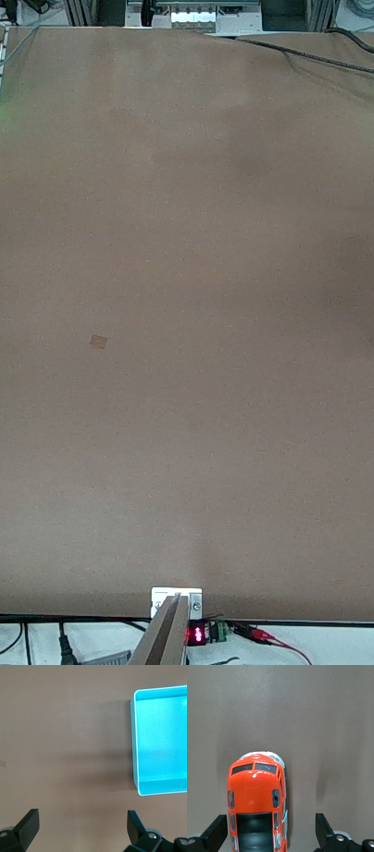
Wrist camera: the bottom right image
> fingertips to the bus at column 256, row 801 under 3 cm? Format: JSON
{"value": false}
